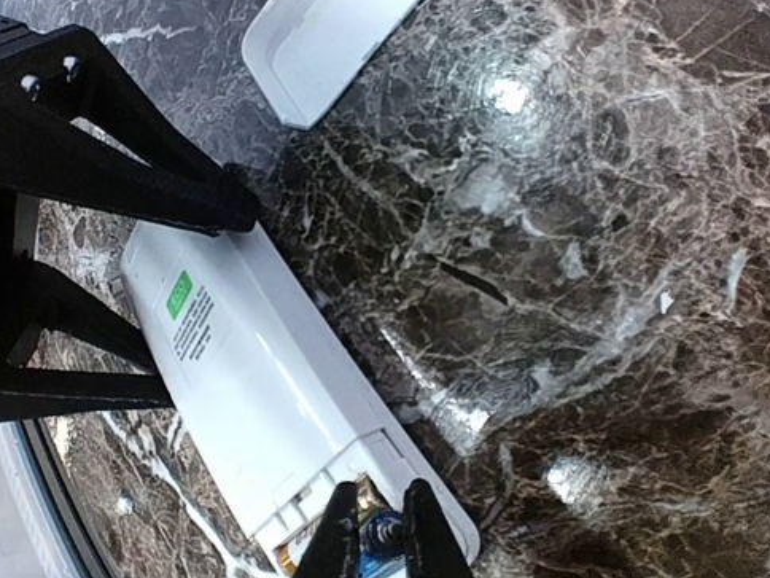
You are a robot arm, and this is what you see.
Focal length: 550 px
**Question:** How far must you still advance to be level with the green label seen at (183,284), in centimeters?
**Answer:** ~6.1 centimeters

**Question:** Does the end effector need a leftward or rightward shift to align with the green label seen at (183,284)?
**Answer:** left

